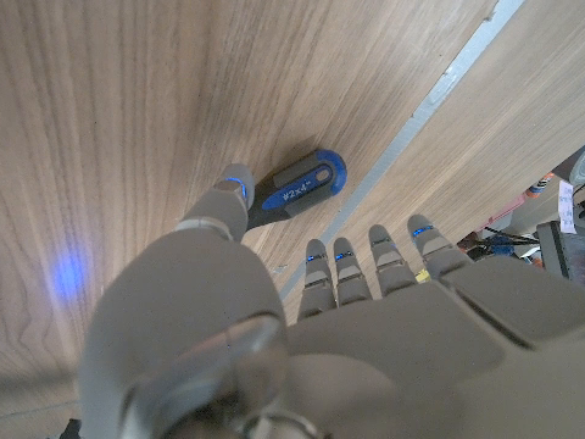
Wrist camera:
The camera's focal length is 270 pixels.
The estimated depth of point [87, 259] from the camera is 22.5cm.
In this image, the depth of the blue-black handle near [295, 189] is roughly 19.7cm.
The distance from the camera to point [266, 201] is 20.2cm.
Checking point [329, 65] against point [56, 356], the farther from the camera turns out to be point [56, 356].
